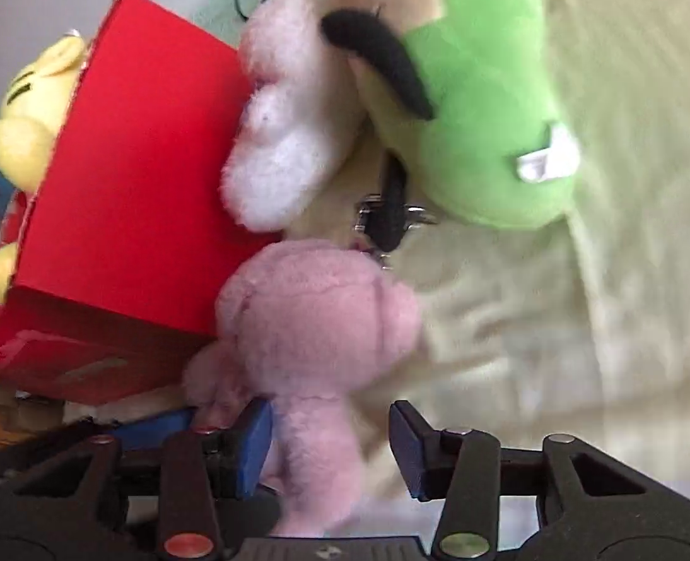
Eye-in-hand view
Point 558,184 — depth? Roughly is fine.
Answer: About 13 centimeters from the camera.
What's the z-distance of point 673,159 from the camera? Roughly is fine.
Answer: It's 12 centimeters away.
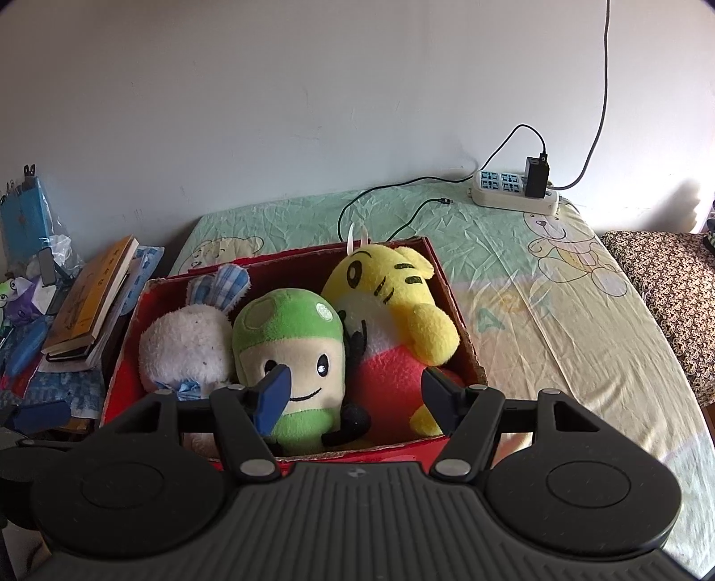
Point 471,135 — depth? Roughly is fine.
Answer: About 59 centimeters from the camera.
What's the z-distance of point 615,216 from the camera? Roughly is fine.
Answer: It's 72 centimeters away.
